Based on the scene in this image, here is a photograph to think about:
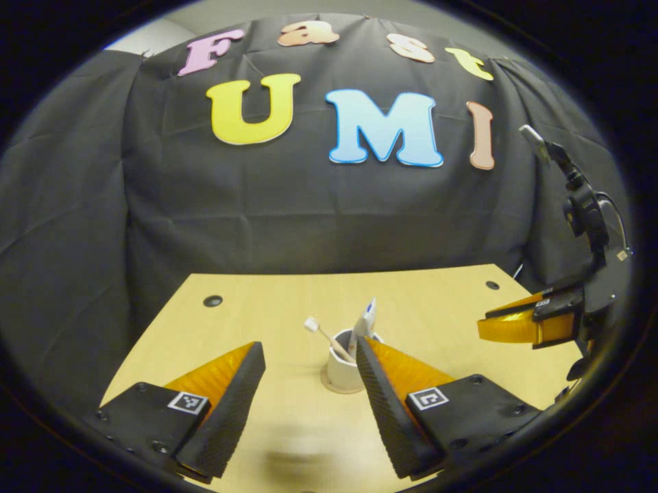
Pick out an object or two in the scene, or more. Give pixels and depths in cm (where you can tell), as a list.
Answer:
- wooden desktop [266,315]: 49.0 cm
- toothpaste tube [363,320]
- toothbrush [314,326]
- round coaster [336,389]: 30.5 cm

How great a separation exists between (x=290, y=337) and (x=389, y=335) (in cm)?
22.5

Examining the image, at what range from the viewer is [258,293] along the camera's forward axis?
573mm

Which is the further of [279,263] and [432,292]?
[279,263]

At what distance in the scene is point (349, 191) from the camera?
28.80 inches

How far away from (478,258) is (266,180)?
0.97 m

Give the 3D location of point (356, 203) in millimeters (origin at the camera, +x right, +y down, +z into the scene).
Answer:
(97, -170, 745)

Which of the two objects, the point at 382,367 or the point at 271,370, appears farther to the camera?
the point at 271,370

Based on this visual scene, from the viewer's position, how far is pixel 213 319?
0.45 metres

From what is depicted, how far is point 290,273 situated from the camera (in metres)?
0.81

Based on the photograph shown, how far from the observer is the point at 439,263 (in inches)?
32.80

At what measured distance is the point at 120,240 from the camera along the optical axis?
574 mm

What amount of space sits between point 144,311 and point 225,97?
1143 millimetres

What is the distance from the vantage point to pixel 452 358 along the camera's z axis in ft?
1.18

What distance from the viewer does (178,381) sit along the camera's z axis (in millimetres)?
71

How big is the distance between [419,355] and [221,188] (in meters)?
0.83

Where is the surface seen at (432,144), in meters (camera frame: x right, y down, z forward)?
(0.396, -0.427, 0.664)

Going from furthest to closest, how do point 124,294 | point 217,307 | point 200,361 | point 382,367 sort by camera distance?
point 124,294 → point 217,307 → point 200,361 → point 382,367
